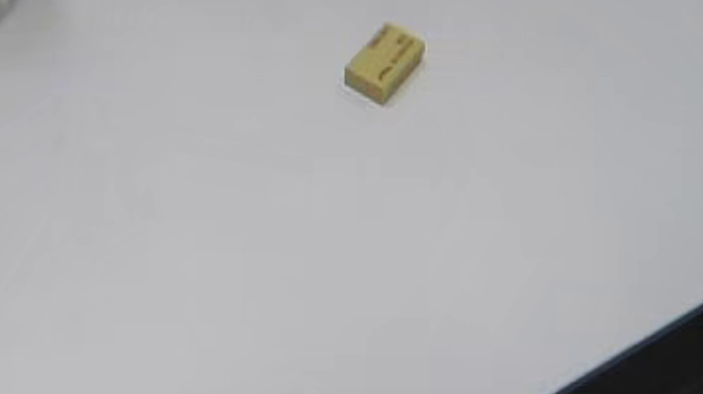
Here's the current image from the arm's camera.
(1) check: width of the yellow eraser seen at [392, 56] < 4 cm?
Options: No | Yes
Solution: Yes
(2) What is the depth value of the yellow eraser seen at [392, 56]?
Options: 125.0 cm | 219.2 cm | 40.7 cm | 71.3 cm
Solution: 40.7 cm
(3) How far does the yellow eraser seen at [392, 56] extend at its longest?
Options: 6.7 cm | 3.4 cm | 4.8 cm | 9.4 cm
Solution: 3.4 cm
